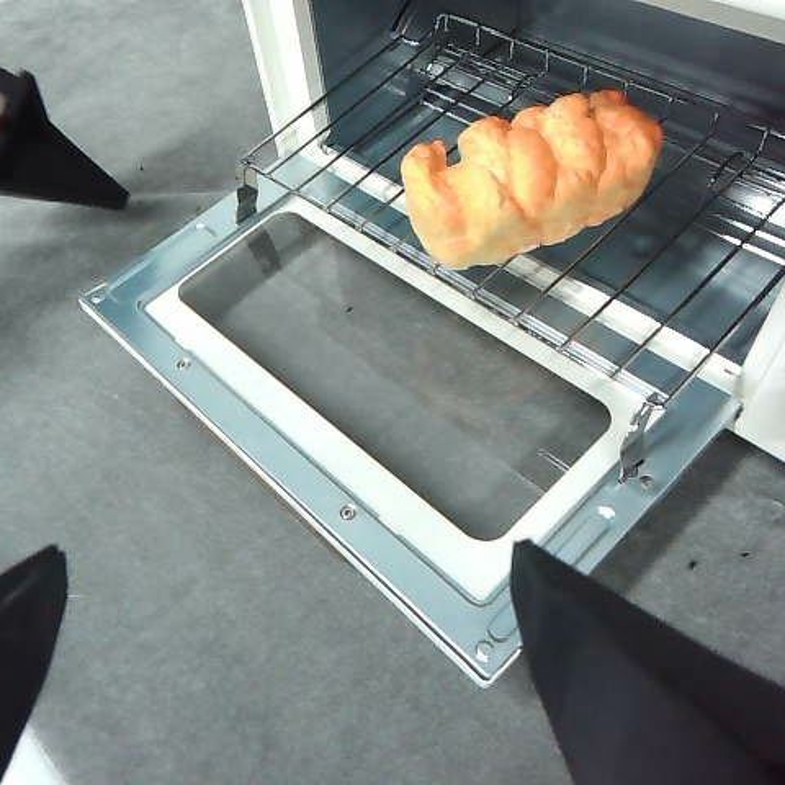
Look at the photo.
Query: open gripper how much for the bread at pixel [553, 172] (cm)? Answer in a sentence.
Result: To grasp the bread at pixel [553, 172], the gripper must open about 5.7 cm.
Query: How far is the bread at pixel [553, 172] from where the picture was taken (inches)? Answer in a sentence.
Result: Measured from the camera, the bread at pixel [553, 172] is 11.8 in away.
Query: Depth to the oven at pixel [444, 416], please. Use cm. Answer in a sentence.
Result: The oven at pixel [444, 416] has a depth from the camera of 37.9 cm.
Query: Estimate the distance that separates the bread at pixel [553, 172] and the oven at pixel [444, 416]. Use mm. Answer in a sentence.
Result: The segment joining the bread at pixel [553, 172] and the oven at pixel [444, 416] has a length of 132 mm.
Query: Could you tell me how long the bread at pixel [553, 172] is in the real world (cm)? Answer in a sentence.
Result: The estimate for the length of the bread at pixel [553, 172] is 10.5 cm.
